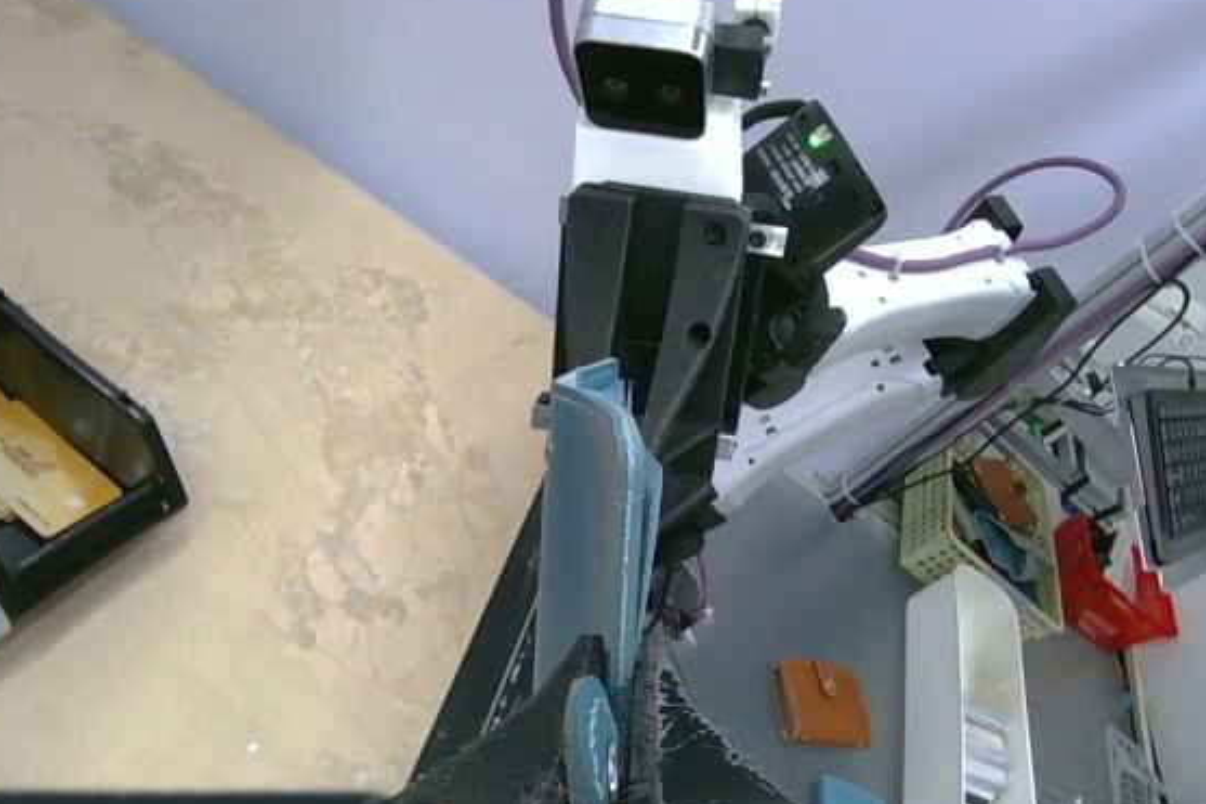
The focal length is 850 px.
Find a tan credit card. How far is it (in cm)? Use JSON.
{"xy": [24, 462], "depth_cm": 51.0}
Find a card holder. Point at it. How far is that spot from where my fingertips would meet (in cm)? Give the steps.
Where the fingertips would meet: pixel (626, 654), depth ≈ 14.8 cm
Card holder: pixel (819, 694), depth ≈ 79.8 cm
Forward = object depth − fingertip depth = 79.8 − 14.8 = 65.0 cm
Right of the fingertips ≈ 14.7 cm
Down from the fingertips ≈ 14.7 cm
Total distance = √(forward² + right² + down²) = √(65.0² + 14.7² + 14.7²) = 68.2 cm
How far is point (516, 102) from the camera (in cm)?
78.5
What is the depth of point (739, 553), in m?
0.867
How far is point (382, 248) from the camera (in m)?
0.804
